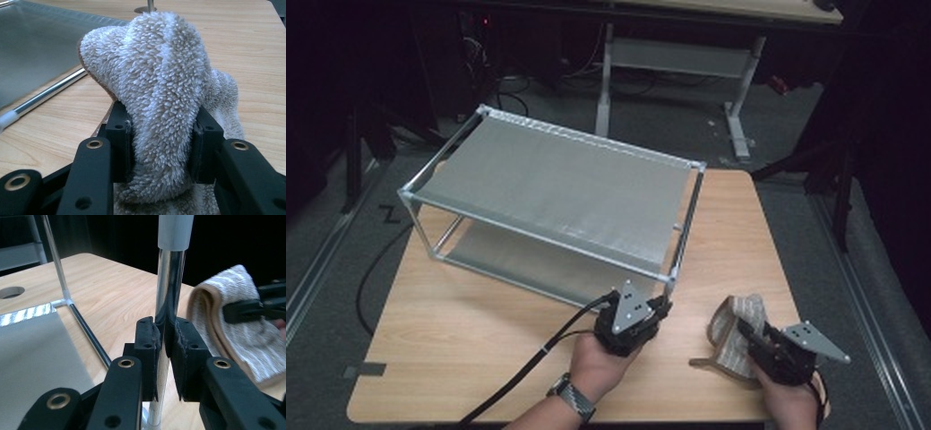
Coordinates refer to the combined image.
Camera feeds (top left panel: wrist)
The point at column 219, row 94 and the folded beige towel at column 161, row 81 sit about 2 inches from each other.
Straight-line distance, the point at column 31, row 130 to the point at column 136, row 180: 6 inches.
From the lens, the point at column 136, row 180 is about 3 inches away.
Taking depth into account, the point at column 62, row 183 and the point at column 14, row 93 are 8 inches apart.
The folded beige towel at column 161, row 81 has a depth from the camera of 3 inches.
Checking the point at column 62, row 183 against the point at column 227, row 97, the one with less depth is the point at column 62, row 183.
